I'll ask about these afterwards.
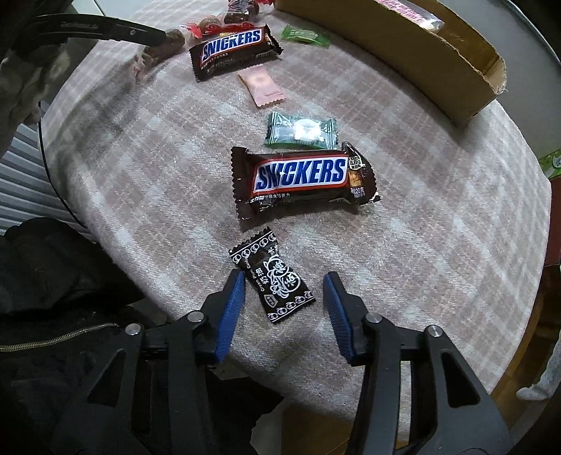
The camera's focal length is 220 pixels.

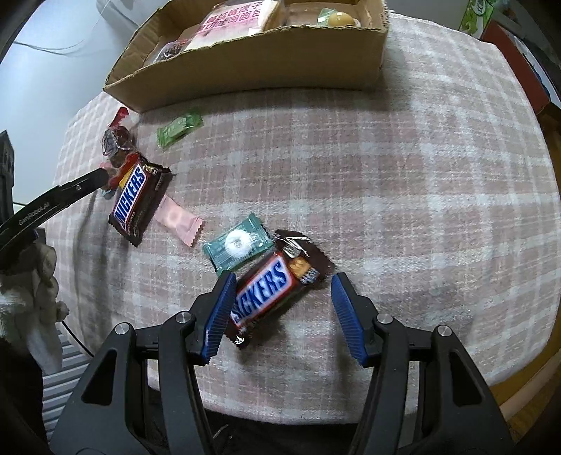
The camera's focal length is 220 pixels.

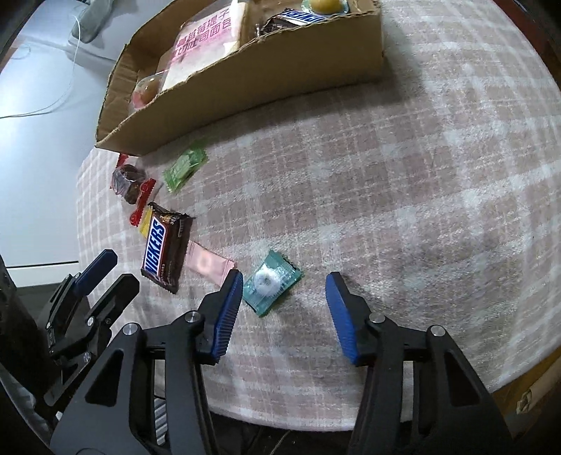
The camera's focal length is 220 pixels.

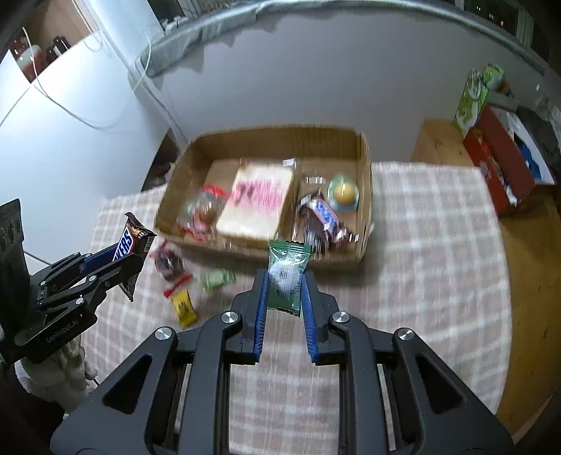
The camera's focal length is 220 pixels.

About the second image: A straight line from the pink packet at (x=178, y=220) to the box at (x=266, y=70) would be 13 centimetres long.
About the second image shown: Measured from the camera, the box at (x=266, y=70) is 13 centimetres away.
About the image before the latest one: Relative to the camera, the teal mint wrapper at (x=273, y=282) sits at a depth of 13 centimetres.
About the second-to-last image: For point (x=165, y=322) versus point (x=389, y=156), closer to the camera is point (x=389, y=156).
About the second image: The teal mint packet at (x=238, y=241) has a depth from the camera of 14 centimetres.
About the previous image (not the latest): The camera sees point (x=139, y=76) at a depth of 18 centimetres.
